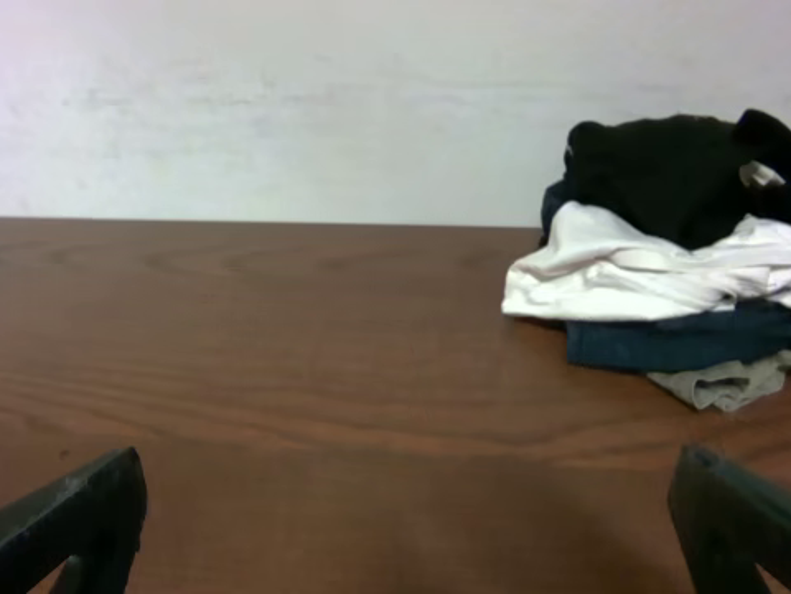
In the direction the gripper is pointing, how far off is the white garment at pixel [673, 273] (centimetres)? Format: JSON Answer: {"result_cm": 27.0}
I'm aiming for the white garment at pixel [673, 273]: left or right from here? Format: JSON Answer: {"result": "right"}
